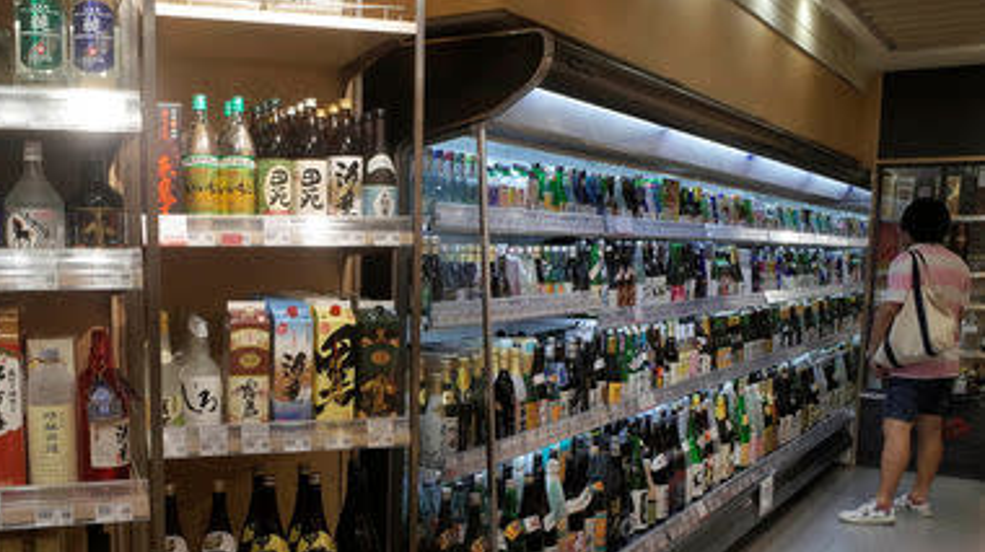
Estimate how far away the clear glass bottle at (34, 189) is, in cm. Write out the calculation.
Edge pixels: (35, 139), (35, 248)
True size ≈ 21.8 cm
Apparent size = 248 − 139 = 109 px
Focal length ≈ 900 px
Distance = focal length × true size / apparent size = 900 × 21.8 / 109 = 180.0 cm
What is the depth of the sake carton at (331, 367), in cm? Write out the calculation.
Edge pixels: (333, 298), (335, 421)
True size ≈ 28.4 cm
Apparent size = √((335 − 333)² + (421 − 298)²) = 123 px
Distance = focal length × true size / apparent size = 900 × 28.4 / 123 = 207.8 cm
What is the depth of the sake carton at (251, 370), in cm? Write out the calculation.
Edge pixels: (247, 300), (247, 423)
True size ≈ 27.6 cm
Apparent size = 423 − 300 = 123 px
Distance = focal length × true size / apparent size = 900 × 27.6 / 123 = 202.0 cm
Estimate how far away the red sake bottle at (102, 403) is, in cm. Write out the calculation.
Edge pixels: (105, 327), (105, 479)
True size ≈ 30.7 cm
Apparent size = 479 − 327 = 152 px
Distance = focal length × true size / apparent size = 900 × 30.7 / 152 = 181.8 cm
